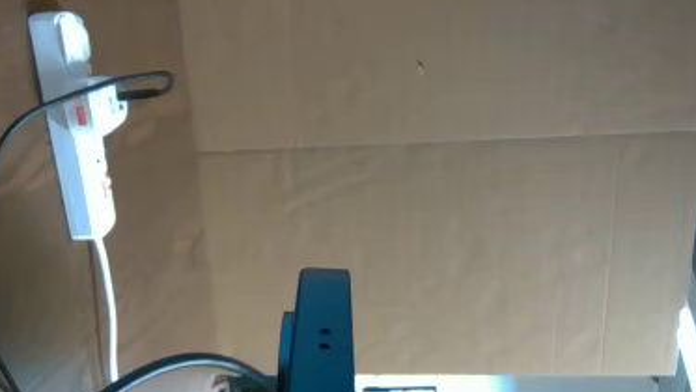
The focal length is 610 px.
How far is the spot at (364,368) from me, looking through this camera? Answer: 1021 mm
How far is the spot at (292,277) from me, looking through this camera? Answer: 997 mm
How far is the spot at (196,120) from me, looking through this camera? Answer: 952 mm
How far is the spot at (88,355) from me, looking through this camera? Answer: 582 mm
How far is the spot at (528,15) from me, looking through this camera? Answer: 884 mm
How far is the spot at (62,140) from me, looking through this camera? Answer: 531 mm
